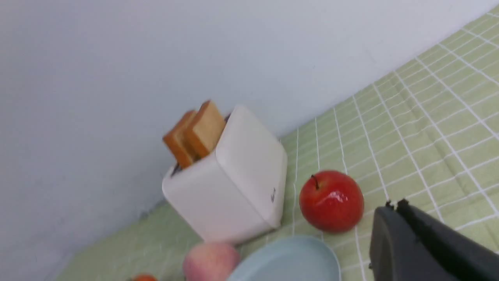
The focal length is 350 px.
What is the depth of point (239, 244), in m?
0.550
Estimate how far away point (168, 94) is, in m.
0.835
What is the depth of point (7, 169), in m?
1.004
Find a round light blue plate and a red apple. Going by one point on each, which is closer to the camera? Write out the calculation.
Round light blue plate: at (297, 258), depth: about 46.3 cm
Red apple: at (331, 198), depth: about 42.0 cm
Comparison: 42.0 < 46.3
Closer: red apple
